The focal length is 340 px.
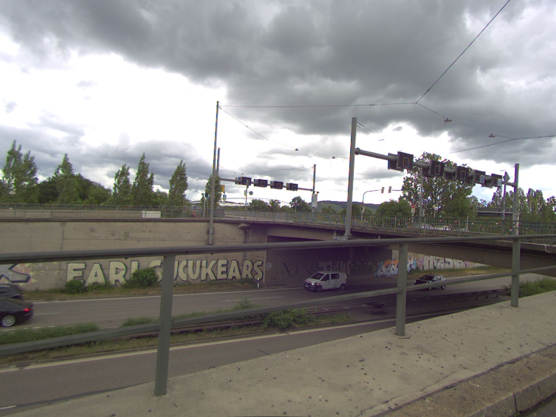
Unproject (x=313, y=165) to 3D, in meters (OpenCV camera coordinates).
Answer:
(6.69, -7.74, 64.51)

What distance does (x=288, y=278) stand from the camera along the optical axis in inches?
1578

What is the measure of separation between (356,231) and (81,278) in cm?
2336

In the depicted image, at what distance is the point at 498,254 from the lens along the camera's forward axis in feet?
59.5

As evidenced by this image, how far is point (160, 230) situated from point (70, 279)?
27.4 feet

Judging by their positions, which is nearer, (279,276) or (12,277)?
(12,277)

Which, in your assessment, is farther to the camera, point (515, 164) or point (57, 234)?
point (515, 164)

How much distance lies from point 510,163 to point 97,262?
1721 inches

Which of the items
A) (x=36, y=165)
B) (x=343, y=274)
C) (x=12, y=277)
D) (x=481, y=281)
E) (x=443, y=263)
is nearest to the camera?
(x=12, y=277)

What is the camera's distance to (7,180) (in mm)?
34857

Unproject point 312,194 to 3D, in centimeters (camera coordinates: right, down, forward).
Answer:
(646, -261, 6423)

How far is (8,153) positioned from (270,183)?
36590 millimetres

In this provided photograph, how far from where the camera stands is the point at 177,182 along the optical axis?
4390cm

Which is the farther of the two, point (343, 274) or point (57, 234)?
point (343, 274)

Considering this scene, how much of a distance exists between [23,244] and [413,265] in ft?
164

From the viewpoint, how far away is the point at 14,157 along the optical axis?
1398 inches

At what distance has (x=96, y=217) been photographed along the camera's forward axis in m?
29.7

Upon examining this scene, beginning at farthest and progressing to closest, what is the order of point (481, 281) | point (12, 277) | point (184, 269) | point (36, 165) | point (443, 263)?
1. point (443, 263)
2. point (481, 281)
3. point (36, 165)
4. point (184, 269)
5. point (12, 277)

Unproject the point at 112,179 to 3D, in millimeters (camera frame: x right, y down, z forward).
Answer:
(-20108, -3351, 41003)

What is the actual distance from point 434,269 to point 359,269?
16076 mm

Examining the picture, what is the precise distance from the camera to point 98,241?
29832mm

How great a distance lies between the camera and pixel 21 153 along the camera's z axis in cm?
3604

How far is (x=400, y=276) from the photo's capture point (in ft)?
155
